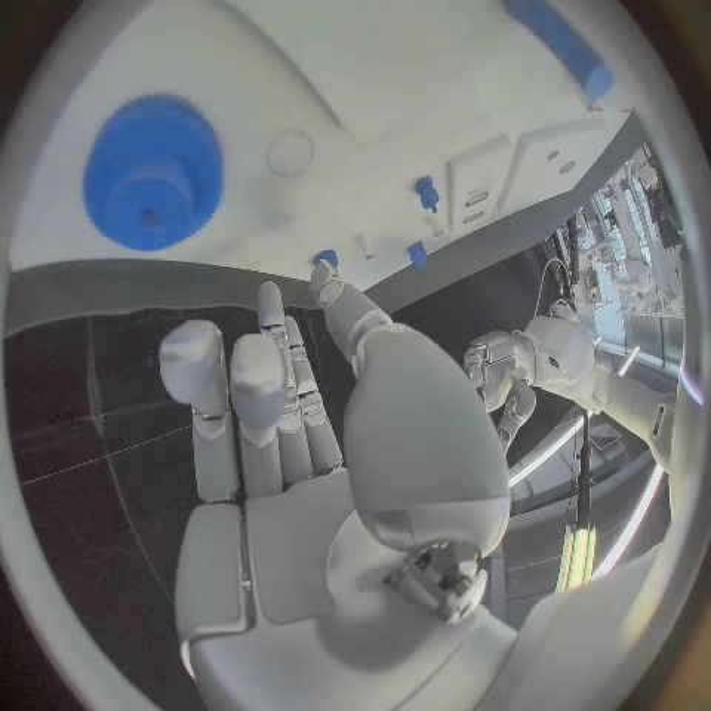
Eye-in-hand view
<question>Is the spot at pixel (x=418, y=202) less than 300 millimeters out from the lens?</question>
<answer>Yes</answer>
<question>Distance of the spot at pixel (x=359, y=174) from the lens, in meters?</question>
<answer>Its depth is about 0.101 meters.</answer>
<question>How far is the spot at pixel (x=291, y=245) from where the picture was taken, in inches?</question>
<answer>Around 5.6 inches.</answer>
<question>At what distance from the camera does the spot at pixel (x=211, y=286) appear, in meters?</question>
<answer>That's 0.144 meters.</answer>
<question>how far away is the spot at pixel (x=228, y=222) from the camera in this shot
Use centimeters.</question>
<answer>The depth is 9.4 centimeters.</answer>
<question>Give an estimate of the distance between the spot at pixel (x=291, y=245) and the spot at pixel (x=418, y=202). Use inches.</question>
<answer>About 4.3 inches apart.</answer>
